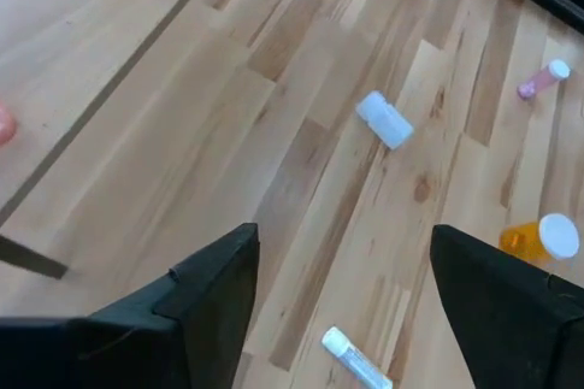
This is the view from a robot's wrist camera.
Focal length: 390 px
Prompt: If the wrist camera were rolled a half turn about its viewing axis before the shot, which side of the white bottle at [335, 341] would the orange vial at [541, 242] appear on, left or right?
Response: left

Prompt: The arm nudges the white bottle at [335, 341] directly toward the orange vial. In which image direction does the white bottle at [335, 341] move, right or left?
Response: right

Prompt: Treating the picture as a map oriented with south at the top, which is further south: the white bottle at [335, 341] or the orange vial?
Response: the orange vial

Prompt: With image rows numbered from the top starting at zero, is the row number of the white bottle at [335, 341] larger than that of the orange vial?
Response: yes

